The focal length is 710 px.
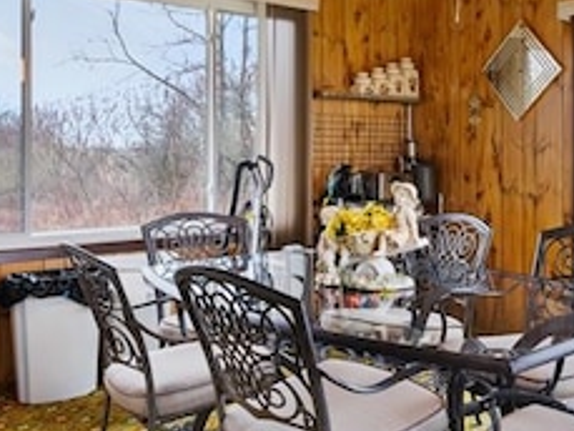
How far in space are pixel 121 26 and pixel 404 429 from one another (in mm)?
3030

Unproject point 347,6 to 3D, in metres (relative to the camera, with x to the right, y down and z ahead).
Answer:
(0.44, -1.46, 4.82)

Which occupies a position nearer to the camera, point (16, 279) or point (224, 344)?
point (224, 344)

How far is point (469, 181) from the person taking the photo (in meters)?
4.80

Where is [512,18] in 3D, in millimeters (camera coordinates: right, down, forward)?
(1480, -1288, 4389)

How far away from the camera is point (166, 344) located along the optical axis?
9.99ft

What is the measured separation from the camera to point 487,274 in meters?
2.81

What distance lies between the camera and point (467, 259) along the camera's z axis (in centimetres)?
328

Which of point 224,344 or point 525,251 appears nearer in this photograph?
point 224,344

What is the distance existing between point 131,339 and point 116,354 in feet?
0.66

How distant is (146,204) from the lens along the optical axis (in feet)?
14.1

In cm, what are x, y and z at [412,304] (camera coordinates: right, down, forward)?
(41, 28, 227)

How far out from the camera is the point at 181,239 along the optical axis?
370cm

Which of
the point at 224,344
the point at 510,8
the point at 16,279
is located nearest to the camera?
the point at 224,344

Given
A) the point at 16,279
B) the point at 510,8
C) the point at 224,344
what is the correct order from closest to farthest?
1. the point at 224,344
2. the point at 16,279
3. the point at 510,8

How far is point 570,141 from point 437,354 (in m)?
2.81

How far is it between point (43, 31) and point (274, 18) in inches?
53.2

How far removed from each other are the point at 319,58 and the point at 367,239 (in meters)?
2.49

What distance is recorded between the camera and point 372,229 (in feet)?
8.31

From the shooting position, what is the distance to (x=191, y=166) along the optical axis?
4.41 metres

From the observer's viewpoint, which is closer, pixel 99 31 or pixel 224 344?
pixel 224 344

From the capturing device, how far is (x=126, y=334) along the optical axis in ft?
8.28

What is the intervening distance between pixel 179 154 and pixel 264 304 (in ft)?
8.69
